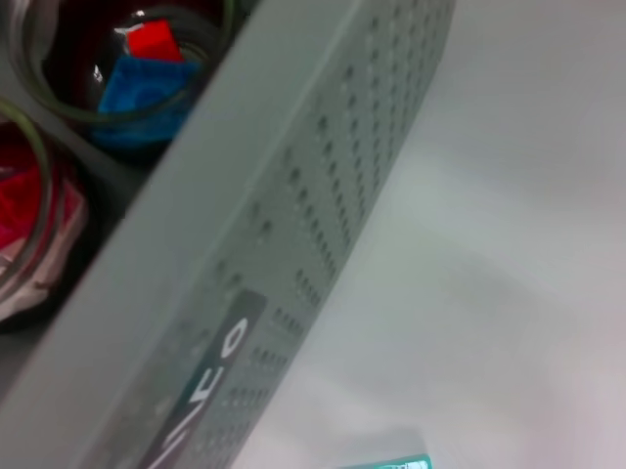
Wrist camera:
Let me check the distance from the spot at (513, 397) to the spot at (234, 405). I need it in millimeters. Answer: 102 mm
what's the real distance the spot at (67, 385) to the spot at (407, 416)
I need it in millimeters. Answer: 160 mm
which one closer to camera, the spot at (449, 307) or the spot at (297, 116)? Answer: the spot at (297, 116)
